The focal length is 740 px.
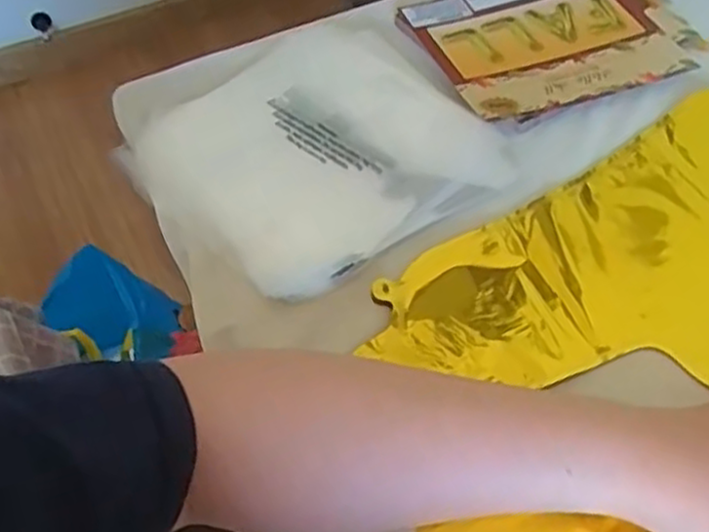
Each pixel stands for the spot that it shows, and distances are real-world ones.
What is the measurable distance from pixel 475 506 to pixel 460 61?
0.36 m

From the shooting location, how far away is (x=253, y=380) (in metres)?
0.37

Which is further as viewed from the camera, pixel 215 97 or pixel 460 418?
pixel 215 97

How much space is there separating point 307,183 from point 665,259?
25.1 centimetres

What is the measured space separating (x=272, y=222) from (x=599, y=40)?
323 mm

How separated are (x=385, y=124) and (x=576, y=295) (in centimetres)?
19.2

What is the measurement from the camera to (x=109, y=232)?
1.58 m

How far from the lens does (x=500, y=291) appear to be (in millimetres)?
472

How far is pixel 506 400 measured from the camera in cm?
37.8

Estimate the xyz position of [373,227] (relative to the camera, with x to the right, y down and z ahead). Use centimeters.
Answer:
(1.2, -2.6, 50.0)

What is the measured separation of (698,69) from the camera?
0.59 m

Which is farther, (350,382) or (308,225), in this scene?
(308,225)

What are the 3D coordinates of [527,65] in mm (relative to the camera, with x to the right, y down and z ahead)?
(140, -163, 601)

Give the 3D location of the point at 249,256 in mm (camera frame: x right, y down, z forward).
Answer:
(-72, -7, 506)

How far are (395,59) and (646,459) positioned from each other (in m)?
0.37

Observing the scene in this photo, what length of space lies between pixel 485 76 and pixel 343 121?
120 millimetres

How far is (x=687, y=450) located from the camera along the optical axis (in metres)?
0.37

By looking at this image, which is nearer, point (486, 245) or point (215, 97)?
point (486, 245)

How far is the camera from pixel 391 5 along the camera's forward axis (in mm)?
663

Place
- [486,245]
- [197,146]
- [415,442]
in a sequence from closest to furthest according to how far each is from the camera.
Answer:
[415,442] → [486,245] → [197,146]

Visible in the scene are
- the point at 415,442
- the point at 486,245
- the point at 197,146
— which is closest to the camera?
the point at 415,442

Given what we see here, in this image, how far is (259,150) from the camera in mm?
558

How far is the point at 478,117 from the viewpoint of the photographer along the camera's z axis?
55.6cm
